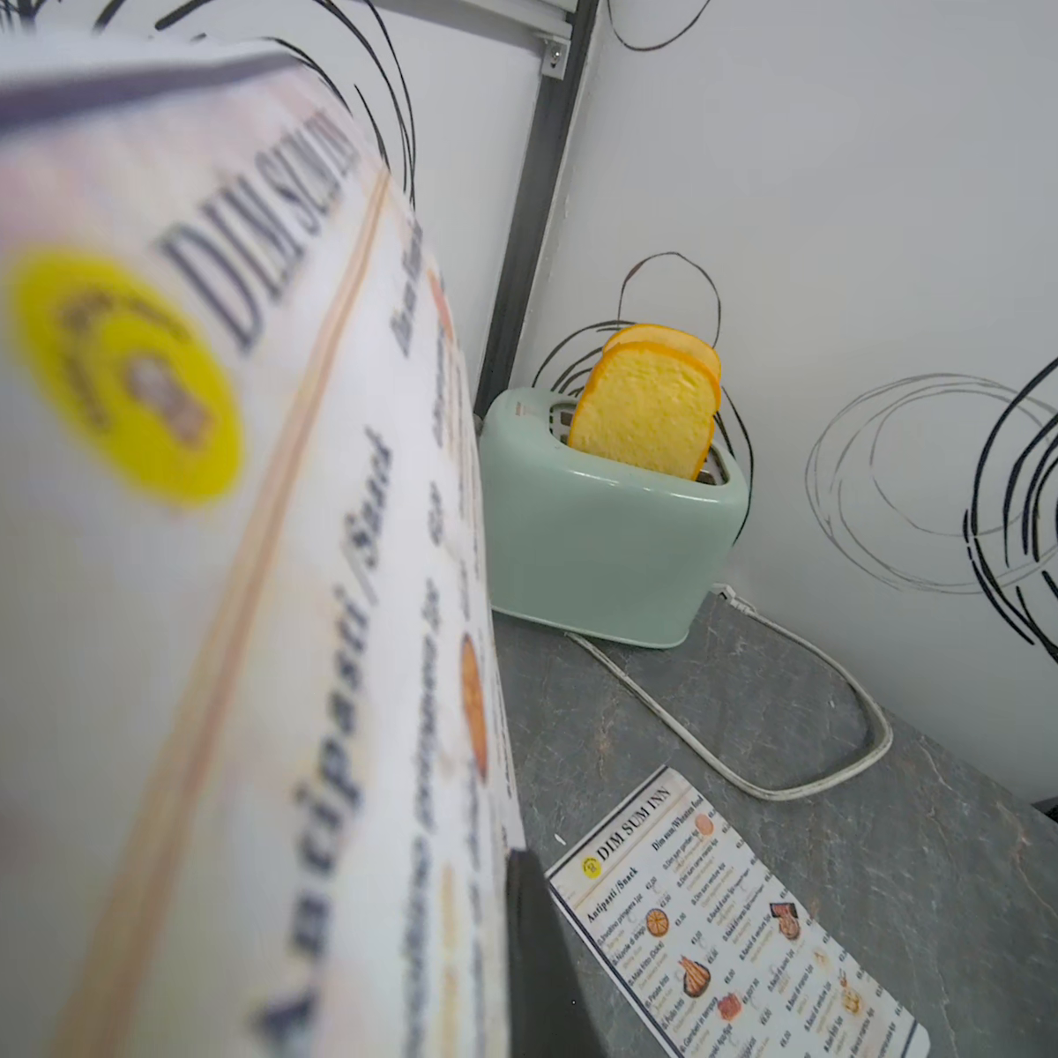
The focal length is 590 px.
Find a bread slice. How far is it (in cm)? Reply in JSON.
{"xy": [651, 391], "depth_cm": 44.6}
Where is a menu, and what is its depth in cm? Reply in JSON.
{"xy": [740, 982], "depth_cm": 36.0}
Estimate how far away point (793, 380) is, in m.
0.58
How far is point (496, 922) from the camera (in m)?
0.07
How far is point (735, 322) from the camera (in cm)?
60.2
